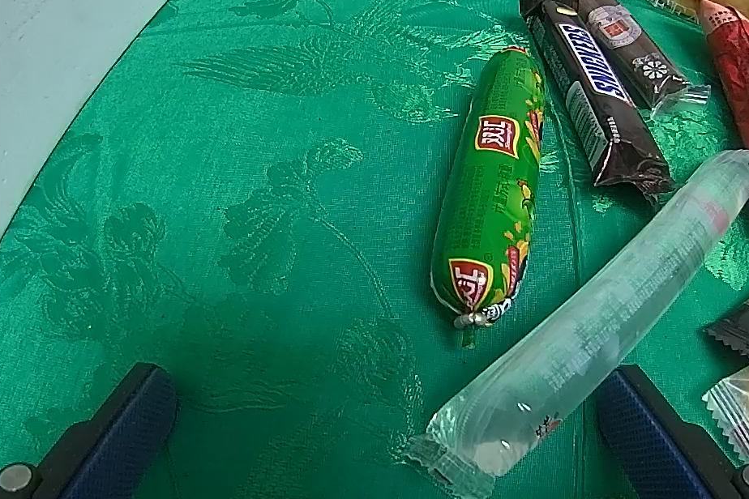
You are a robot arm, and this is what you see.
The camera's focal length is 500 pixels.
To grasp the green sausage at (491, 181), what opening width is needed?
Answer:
2.4 centimeters.
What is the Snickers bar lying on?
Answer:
The Snickers bar is lying on a shiny green patterned cloth.
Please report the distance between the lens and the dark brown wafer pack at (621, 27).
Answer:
18.2 centimeters.
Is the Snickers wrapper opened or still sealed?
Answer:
It looks still sealed.
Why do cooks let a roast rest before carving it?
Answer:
Resting helps the meat hold on to its juices, so less runs out when it is cut.
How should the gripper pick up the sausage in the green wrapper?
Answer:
Grip it gently around the middle so the soft sausage isn't squashed.
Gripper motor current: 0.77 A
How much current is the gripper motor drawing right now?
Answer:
The gripper motor is drawing 0.77 A.
